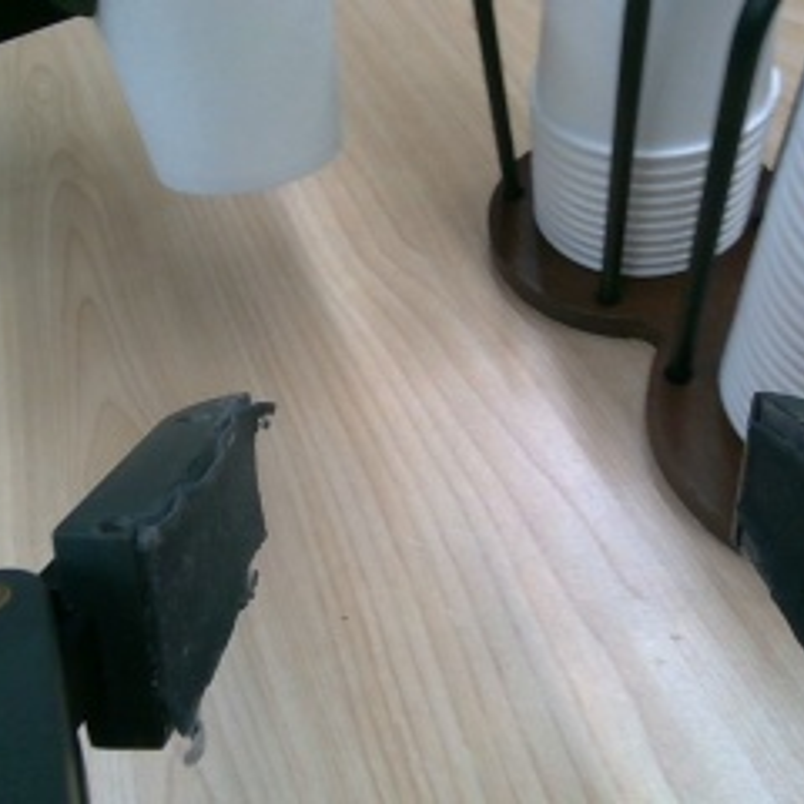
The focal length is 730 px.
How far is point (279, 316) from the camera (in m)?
0.277
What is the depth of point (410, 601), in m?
0.205
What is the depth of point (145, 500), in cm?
7.1
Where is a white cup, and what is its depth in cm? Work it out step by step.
Position in the image: (226, 61)
Opposite edges: (128, 97), (336, 97)
Span in pixels = 336 - 128 = 208 px
Physical span ≈ 5.4 cm
Depth = focal length · physical span / span in pixels = 730 · 5.4 / 208 = 19.0 cm
